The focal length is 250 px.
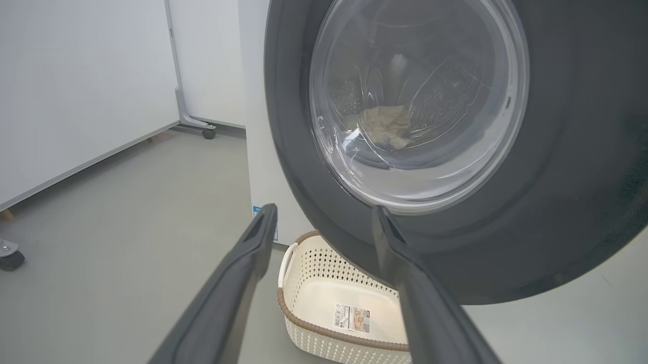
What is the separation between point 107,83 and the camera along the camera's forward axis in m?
0.864

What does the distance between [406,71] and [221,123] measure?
40.71 inches

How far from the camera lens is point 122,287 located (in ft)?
1.863

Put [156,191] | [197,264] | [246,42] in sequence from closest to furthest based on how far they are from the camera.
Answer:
[246,42], [197,264], [156,191]

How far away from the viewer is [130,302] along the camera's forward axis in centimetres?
53.9

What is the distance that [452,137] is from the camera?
1.429 feet

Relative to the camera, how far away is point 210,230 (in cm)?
74.2

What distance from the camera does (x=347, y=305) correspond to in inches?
22.05

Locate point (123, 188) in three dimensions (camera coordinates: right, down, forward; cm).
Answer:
(-72.6, 4.1, 88.5)

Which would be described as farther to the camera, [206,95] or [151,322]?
[206,95]

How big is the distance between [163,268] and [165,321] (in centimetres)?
15.2

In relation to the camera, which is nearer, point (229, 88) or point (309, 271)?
point (309, 271)

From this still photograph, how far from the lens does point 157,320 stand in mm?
511

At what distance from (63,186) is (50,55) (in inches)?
18.17

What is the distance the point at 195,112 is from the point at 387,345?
1272mm

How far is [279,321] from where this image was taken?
0.526m

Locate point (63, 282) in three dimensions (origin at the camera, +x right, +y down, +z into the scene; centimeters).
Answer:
(-62.3, 25.4, 56.1)

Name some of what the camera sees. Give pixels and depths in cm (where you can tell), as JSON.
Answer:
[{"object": "door glass", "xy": [382, 124]}, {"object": "label sticker", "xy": [352, 318], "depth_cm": 53.5}, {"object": "castor", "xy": [10, 255]}]
